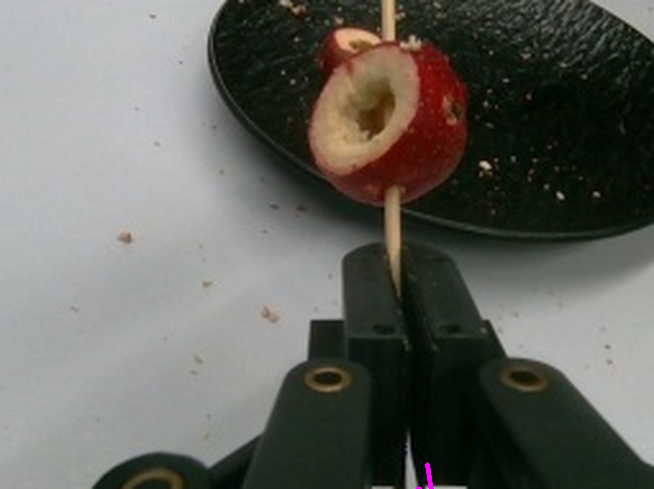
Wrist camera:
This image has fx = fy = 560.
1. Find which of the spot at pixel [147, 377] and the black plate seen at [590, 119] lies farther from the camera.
the black plate seen at [590, 119]
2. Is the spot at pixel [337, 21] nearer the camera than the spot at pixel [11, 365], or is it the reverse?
the spot at pixel [11, 365]
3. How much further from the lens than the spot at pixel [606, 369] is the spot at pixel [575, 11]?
12.0 centimetres
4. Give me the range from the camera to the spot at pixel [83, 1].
27.5 centimetres
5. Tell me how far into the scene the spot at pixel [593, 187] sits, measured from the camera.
19.9 centimetres
